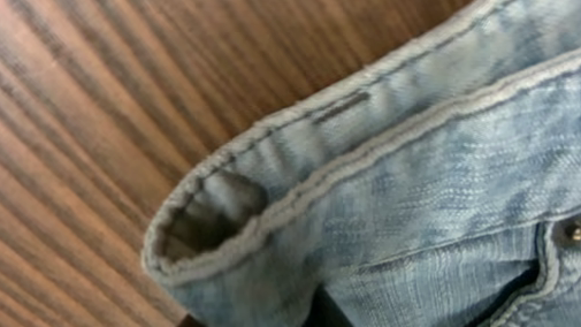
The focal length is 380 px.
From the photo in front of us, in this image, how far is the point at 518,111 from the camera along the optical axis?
7.9cm

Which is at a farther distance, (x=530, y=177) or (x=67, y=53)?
(x=530, y=177)

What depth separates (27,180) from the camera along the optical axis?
77 millimetres

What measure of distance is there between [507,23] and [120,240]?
0.095 metres

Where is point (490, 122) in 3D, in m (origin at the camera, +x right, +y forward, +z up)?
(0.041, 0.078, 0.008)

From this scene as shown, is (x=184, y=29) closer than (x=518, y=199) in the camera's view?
Yes

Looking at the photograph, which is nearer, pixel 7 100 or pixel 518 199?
pixel 7 100

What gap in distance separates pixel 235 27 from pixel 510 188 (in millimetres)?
70

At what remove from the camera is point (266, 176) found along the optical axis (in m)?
0.078

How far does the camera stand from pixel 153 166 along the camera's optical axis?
0.079m

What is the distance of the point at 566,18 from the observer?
2.94 inches

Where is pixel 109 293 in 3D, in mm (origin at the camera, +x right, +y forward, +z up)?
(-47, 93, -33)

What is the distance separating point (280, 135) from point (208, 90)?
0.017 m

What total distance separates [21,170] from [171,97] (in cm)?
3.7

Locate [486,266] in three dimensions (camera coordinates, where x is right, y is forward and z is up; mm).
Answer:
(50, 99, -27)

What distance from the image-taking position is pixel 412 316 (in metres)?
0.101

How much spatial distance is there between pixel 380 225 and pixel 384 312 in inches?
1.18

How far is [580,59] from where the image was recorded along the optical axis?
7.7cm

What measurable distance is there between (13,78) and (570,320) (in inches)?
6.16

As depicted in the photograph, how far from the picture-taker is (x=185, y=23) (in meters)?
0.068

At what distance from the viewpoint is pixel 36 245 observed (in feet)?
0.274
